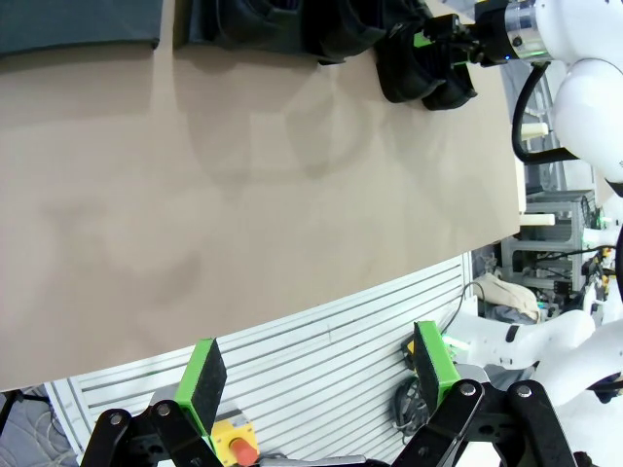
Measured from the camera, the spot at x=572, y=187 is 143.8 in away.
In camera coordinates, the spot at x=286, y=106 has a depth of 18.2 in.
Seen from the camera, the spot at x=75, y=131 lies at a depth of 12.3 in.
Straight-line distance, the spot at x=297, y=267 to the spot at x=286, y=106: 8.7 in.
